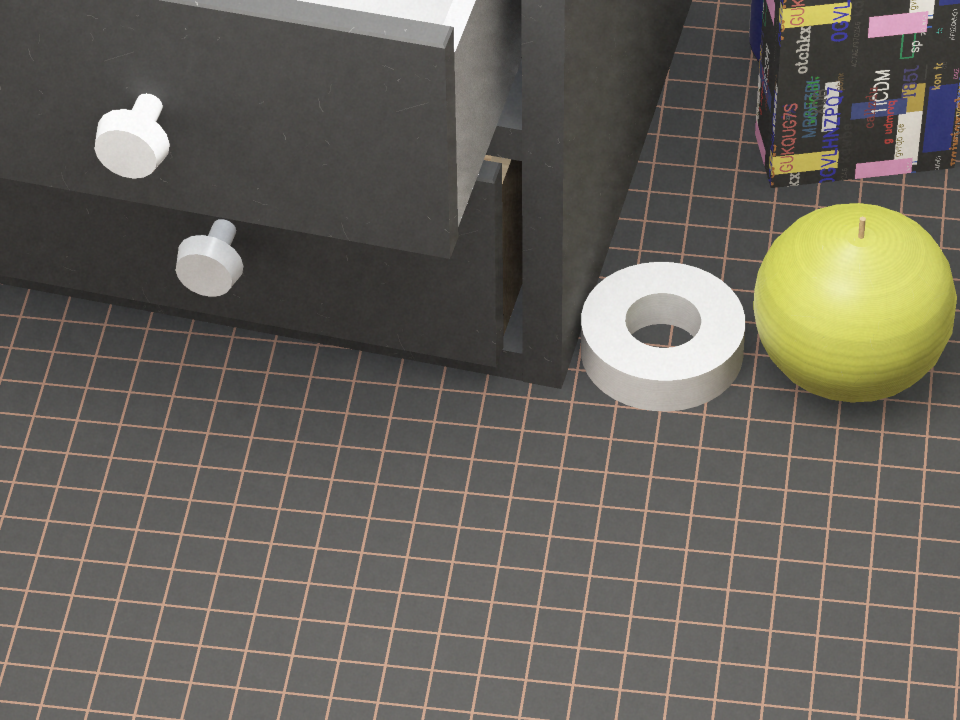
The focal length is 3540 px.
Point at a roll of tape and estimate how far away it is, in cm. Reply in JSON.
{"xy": [656, 367], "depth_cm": 146.9}
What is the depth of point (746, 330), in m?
1.51
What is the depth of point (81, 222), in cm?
147.3
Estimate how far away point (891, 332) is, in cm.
142.9
